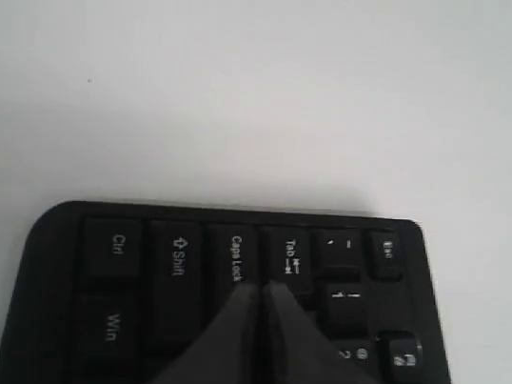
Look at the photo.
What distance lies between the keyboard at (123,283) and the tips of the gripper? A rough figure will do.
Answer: 2 inches
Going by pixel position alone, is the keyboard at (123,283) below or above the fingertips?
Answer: above
